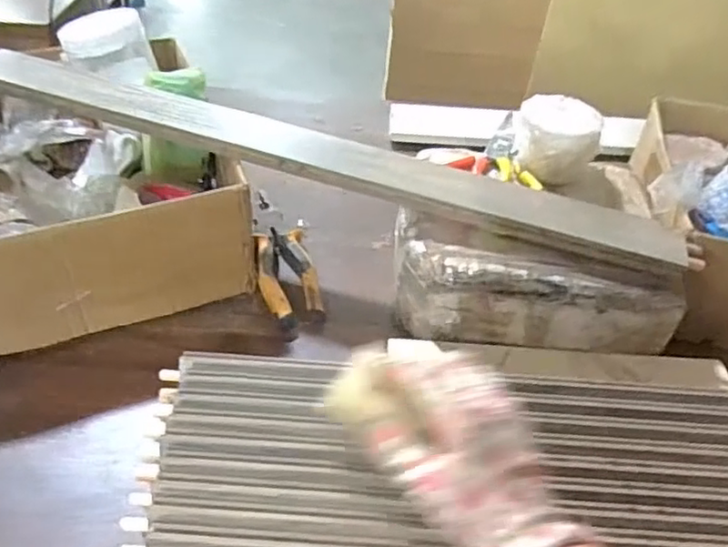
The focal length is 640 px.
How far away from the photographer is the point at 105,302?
1.791 ft

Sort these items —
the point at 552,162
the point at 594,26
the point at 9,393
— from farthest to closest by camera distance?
the point at 594,26
the point at 552,162
the point at 9,393

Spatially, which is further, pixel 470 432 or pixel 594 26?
pixel 594 26

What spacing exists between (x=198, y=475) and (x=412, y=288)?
0.234 m

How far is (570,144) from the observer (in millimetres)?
575

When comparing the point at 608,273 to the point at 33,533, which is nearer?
the point at 33,533

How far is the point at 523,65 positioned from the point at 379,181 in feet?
1.699

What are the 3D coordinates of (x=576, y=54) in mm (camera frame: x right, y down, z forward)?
(307, -317, 937)

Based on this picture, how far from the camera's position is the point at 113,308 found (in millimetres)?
554

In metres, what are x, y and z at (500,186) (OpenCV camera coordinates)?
(0.118, -0.075, 0.556)

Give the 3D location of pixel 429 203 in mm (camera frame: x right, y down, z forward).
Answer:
(55, -60, 547)

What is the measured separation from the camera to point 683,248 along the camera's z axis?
1.699ft

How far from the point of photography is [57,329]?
54.3 cm

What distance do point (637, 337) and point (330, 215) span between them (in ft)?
1.105

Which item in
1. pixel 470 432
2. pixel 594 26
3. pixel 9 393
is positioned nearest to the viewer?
pixel 470 432

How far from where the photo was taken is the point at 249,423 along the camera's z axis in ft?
1.499

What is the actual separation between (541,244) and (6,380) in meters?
0.457

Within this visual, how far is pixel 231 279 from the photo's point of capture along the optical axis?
58.5 cm

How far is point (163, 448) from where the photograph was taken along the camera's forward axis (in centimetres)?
43.4

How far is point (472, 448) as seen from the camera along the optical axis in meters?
0.349

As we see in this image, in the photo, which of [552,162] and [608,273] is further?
[552,162]

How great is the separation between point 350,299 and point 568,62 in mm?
558

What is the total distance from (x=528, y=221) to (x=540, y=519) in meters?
0.267
